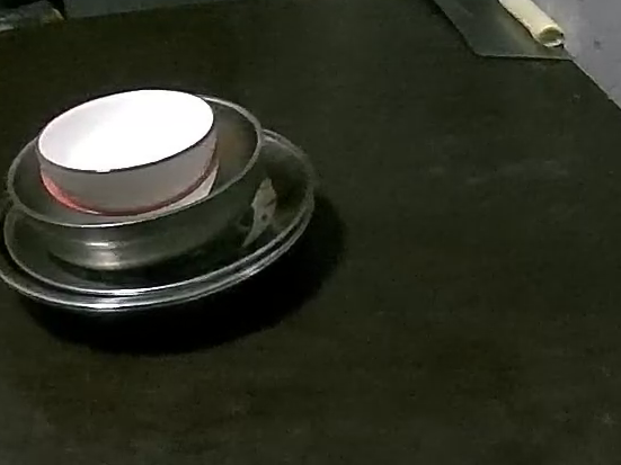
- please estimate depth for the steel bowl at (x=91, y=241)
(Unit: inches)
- The depth of the steel bowl at (x=91, y=241) is 14.4in.
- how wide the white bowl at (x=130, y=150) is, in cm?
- In reality, the white bowl at (x=130, y=150) is 8.0cm wide.
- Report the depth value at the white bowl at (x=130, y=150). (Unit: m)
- The range from the camera to the white bowl at (x=130, y=150) is 0.368m.
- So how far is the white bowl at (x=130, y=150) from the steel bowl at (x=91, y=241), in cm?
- The straight-line distance between the white bowl at (x=130, y=150) and the steel bowl at (x=91, y=241) is 4.5cm.
